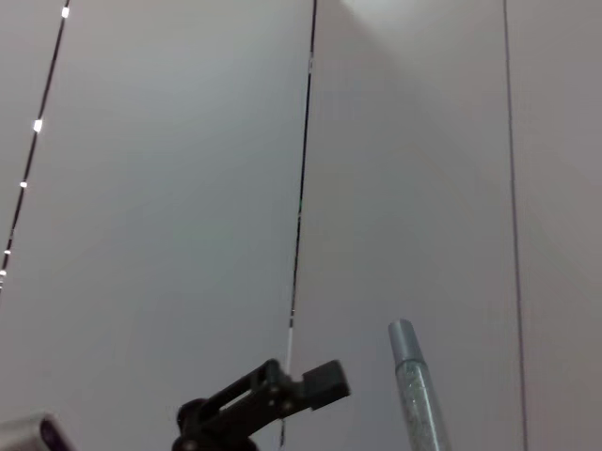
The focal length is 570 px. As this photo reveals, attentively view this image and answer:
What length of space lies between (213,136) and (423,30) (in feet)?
1.142

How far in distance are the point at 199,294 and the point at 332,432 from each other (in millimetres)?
263

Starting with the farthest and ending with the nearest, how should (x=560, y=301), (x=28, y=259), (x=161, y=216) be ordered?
(x=161, y=216) → (x=28, y=259) → (x=560, y=301)

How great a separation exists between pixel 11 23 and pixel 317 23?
0.510m

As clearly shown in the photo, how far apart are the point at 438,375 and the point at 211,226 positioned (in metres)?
0.399

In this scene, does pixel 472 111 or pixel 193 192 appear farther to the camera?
pixel 193 192

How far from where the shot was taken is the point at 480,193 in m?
0.646

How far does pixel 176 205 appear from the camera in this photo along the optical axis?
32.74 inches

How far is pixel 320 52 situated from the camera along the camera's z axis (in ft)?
3.337

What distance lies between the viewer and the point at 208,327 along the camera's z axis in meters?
0.813

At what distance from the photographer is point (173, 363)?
776mm

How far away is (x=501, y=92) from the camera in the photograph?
2.147 feet

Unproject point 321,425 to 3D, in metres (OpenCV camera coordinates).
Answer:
(0.019, 0.267, 0.771)

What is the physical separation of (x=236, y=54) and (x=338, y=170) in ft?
0.880

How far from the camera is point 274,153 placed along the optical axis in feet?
3.094

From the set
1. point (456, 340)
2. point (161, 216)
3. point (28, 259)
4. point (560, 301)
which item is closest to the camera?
point (560, 301)

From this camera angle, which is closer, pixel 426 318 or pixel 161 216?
pixel 426 318

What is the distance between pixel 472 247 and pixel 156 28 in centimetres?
58.8

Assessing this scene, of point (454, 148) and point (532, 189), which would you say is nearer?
point (532, 189)

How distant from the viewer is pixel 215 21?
94.9cm

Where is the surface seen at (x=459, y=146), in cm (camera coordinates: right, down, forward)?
(18.3, -9.7, 68.8)

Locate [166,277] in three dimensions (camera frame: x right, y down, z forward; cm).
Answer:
(-19.6, 7.1, 79.9)

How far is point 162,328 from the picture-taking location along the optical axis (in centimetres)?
77.9
